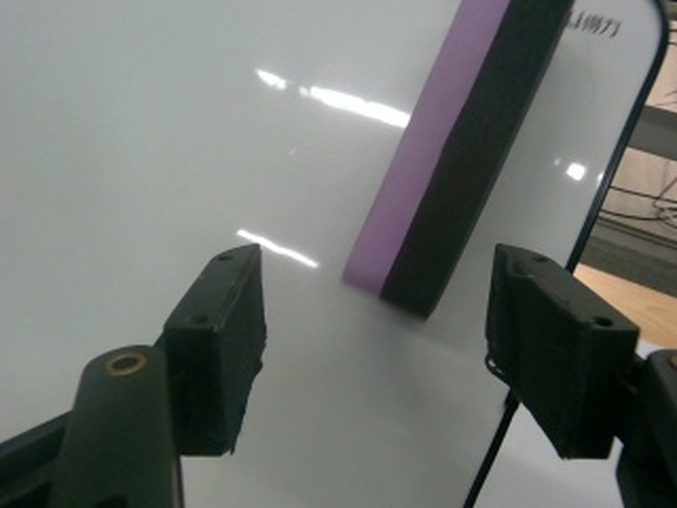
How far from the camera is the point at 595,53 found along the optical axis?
159 mm

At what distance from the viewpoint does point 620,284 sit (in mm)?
440

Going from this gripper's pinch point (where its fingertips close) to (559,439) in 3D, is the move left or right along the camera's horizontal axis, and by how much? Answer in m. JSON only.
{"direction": "right", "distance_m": 0.029}

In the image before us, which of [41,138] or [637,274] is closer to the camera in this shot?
[41,138]

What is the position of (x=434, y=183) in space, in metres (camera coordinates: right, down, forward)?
(0.032, -0.024, 0.154)

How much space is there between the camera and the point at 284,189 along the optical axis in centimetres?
19.3

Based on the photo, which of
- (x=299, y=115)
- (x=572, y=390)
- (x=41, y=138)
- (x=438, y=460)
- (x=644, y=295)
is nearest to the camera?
(x=572, y=390)

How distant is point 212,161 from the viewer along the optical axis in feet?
0.670

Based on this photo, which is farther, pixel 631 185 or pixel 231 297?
pixel 631 185

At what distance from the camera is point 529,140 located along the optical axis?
0.165 m

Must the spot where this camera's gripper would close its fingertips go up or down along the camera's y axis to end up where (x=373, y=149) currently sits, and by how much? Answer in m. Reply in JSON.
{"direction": "up", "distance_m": 0.048}

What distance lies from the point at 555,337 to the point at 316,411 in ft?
0.417

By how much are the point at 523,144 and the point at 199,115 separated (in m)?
0.138

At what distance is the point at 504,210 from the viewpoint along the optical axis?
167 mm

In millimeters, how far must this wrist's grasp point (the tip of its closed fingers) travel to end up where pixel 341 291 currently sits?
72

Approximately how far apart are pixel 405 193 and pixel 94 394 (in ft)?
0.397

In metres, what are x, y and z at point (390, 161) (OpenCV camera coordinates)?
(0.020, -0.036, 0.180)

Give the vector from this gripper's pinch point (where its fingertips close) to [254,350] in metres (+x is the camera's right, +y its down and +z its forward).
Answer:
(-0.025, 0.013, -0.020)

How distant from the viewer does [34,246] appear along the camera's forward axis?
0.233 meters

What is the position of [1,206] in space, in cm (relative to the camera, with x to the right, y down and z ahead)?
(-17.9, -2.5, 24.1)

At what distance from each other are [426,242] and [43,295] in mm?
194

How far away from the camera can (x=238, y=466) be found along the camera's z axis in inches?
7.68

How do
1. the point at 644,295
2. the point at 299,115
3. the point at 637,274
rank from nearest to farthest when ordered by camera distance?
the point at 299,115
the point at 644,295
the point at 637,274

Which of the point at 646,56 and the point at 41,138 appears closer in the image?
the point at 646,56

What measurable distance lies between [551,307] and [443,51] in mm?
107

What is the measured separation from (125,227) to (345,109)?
117 millimetres

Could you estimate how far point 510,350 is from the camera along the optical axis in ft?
0.306
